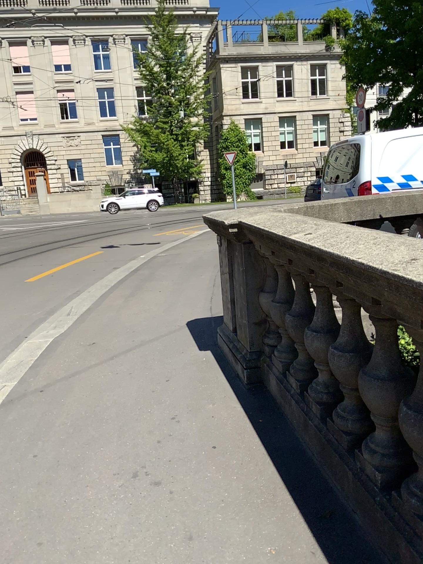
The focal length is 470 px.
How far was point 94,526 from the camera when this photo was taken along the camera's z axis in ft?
6.23

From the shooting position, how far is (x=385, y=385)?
5.26ft

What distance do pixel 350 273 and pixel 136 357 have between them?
2.39m

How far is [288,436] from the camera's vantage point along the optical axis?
2383 mm

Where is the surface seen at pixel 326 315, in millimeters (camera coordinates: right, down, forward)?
(512, 156, 2113)

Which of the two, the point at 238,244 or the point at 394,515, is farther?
the point at 238,244

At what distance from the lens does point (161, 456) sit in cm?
233

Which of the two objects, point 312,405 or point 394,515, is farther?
point 312,405

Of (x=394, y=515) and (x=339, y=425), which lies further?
(x=339, y=425)

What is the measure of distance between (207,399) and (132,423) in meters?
0.48

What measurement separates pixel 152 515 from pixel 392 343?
3.89ft

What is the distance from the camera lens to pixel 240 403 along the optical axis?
2791 mm

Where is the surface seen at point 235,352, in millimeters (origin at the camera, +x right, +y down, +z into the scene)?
(158, 488, 3174)

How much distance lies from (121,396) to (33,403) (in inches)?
22.7

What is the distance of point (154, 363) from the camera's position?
11.4 ft

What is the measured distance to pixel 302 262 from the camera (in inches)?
82.6

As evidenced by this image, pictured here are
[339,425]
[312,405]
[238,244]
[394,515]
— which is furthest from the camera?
[238,244]

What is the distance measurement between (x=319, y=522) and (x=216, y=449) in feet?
2.19

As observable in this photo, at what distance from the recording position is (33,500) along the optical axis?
6.90ft

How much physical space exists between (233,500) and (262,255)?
3.99 ft

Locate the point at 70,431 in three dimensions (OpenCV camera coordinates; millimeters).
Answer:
(-796, 850, 2635)

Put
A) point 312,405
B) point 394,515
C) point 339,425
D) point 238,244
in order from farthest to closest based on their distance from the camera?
point 238,244
point 312,405
point 339,425
point 394,515

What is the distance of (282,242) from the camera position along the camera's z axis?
7.15ft
